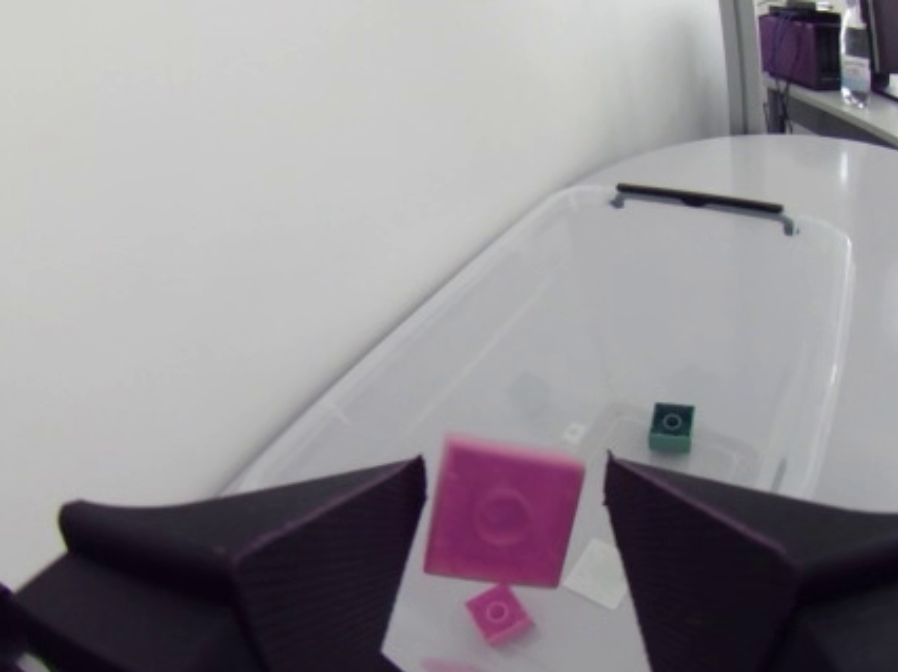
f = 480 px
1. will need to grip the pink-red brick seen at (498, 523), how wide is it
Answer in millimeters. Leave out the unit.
30
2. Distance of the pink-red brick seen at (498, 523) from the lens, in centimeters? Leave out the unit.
9.8
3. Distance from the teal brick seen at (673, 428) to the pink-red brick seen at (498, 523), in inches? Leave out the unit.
10.3
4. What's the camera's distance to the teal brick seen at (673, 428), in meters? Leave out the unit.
0.330
